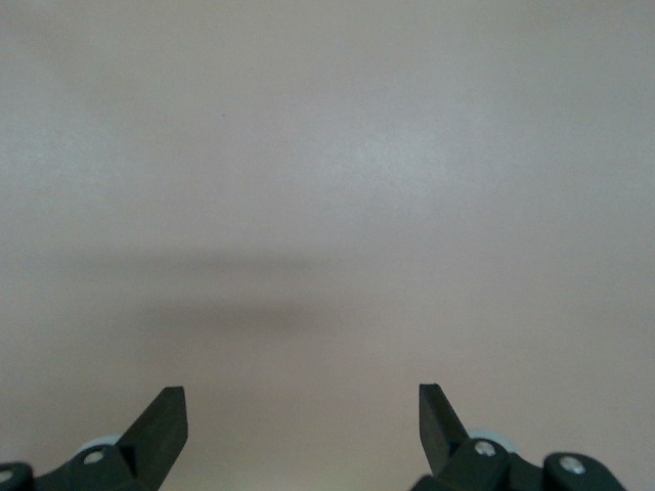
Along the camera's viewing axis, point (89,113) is 22.9 inches out.
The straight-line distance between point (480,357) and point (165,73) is 25.7 inches.
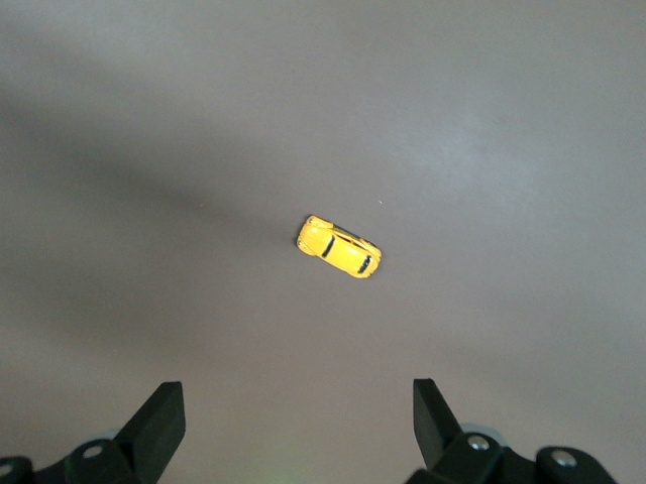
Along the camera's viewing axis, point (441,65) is 17.4 inches out.
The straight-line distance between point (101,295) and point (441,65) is 20.3 inches.
